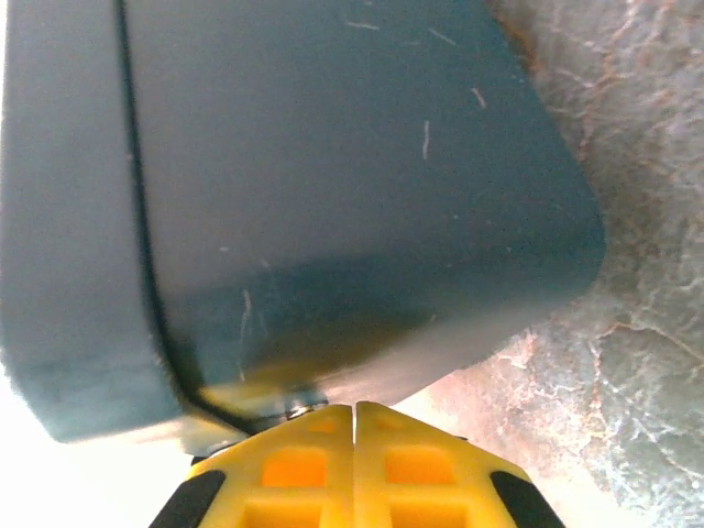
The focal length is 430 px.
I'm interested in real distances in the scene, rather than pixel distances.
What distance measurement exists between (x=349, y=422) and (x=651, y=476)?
0.225ft

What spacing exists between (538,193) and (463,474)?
1.72 inches

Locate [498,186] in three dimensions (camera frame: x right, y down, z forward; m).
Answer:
(0.021, -0.011, 0.064)

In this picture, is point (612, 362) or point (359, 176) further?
point (612, 362)

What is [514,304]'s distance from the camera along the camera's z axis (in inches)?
2.74

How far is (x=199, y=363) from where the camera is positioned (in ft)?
0.179

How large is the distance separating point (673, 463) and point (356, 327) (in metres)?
0.075

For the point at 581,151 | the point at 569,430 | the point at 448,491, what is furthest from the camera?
the point at 569,430

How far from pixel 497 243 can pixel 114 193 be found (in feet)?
0.170

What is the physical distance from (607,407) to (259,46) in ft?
0.340

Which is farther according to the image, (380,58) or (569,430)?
(569,430)

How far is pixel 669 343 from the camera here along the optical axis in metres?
0.077

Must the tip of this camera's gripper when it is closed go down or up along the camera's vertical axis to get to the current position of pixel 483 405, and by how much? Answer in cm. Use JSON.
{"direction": "down", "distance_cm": 1.8}

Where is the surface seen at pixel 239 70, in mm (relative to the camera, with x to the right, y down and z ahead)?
(-17, -28, 63)

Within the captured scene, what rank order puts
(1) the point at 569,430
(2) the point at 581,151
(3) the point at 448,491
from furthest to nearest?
1. (1) the point at 569,430
2. (2) the point at 581,151
3. (3) the point at 448,491

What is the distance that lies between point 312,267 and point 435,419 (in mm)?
184

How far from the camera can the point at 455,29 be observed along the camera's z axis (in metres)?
0.072

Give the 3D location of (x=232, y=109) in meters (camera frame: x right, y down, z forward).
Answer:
(-0.017, -0.021, 0.060)

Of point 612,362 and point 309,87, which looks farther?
point 612,362

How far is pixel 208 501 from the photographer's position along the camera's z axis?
5.7cm

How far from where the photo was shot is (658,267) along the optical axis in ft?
0.244

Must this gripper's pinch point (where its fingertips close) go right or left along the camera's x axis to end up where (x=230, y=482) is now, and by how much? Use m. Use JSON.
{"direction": "left", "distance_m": 0.018}

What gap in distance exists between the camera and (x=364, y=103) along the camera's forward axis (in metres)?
0.064

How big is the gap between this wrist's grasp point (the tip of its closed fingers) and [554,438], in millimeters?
65

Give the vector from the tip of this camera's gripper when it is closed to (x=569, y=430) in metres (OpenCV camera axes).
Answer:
(0.057, 0.010, 0.021)

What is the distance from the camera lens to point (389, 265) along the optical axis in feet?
0.191

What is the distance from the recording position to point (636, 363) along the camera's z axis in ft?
0.281
